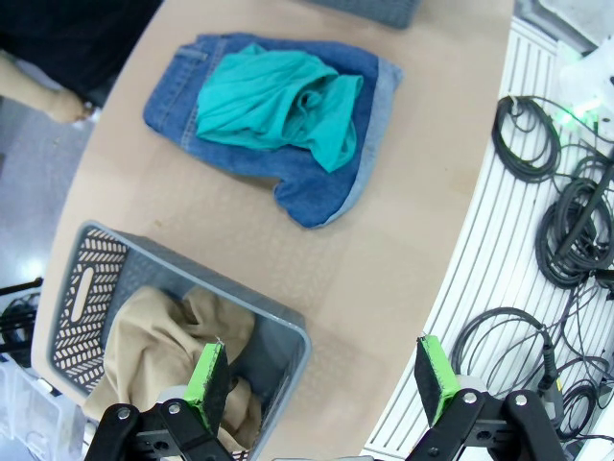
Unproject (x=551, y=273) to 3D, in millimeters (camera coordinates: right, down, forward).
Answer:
(483, 81, 566)

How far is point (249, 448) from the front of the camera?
0.371 meters

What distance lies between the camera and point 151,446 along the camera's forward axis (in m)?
0.082

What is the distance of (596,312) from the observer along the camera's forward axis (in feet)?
1.890

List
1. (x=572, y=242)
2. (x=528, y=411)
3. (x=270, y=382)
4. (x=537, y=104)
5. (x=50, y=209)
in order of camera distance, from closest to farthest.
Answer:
(x=528, y=411) < (x=270, y=382) < (x=572, y=242) < (x=537, y=104) < (x=50, y=209)

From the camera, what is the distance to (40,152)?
54.46 inches

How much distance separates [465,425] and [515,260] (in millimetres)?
636

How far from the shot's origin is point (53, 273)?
0.486 metres

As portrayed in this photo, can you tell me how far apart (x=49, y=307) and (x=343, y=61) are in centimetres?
62.1

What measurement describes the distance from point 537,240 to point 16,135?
90.14 inches

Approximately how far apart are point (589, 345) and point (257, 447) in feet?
2.412

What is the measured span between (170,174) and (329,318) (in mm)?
307

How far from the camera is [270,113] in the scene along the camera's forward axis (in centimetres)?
39.9

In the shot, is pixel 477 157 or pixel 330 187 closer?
pixel 330 187

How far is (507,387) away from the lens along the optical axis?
0.580 meters

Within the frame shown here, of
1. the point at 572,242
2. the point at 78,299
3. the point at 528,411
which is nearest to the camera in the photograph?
the point at 528,411

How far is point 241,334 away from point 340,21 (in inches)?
19.09

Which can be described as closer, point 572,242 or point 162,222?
point 162,222

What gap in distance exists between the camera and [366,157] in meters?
0.447

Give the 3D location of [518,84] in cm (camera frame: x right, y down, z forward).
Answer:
(45.7, -31.7, 60.7)

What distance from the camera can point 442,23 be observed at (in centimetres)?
47.4

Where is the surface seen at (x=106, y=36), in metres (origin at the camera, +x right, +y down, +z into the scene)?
(-0.380, -0.372, 0.510)
